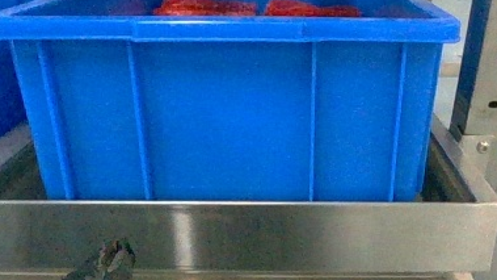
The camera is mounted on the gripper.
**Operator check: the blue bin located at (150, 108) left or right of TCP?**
left

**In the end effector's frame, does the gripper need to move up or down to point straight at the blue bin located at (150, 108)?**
down

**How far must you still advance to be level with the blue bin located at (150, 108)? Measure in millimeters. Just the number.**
296

